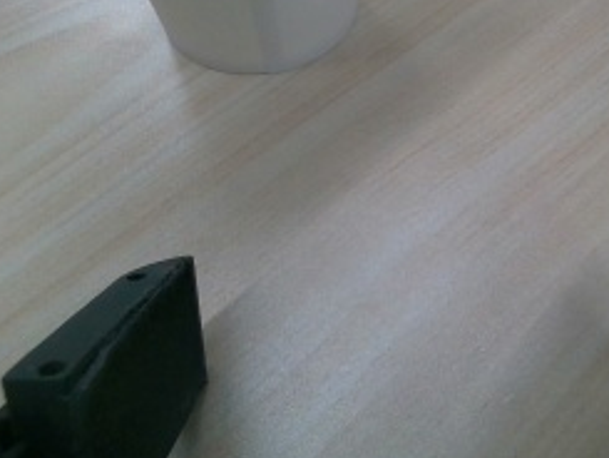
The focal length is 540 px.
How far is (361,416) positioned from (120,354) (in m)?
0.05

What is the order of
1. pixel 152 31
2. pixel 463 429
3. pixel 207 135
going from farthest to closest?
pixel 152 31, pixel 207 135, pixel 463 429

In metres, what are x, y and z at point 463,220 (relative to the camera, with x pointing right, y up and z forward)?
(0.035, 0.002, 0.117)

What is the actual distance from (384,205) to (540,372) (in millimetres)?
48

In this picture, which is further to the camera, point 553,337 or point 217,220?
point 217,220

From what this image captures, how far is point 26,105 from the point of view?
0.481 ft

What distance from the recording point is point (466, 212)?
117 mm

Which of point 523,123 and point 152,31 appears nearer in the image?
point 523,123

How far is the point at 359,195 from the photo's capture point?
12.3 centimetres

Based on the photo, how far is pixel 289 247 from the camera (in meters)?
0.12

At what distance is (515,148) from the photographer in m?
0.12

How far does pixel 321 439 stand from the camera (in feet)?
0.32

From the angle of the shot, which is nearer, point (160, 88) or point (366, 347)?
point (366, 347)

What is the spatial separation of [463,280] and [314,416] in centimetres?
4.1

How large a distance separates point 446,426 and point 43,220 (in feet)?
0.32

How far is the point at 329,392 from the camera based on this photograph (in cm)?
10.1

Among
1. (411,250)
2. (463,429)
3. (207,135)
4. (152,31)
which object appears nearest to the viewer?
(463,429)

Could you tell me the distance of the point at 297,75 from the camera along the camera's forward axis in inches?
5.66

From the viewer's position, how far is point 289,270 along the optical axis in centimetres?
11.5

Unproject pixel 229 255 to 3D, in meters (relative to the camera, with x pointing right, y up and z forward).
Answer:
(-0.016, -0.006, 0.118)

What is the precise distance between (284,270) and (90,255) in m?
0.04

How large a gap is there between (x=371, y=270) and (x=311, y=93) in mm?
52

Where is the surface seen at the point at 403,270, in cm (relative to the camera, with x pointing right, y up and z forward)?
(2.1, -0.9, 11.2)
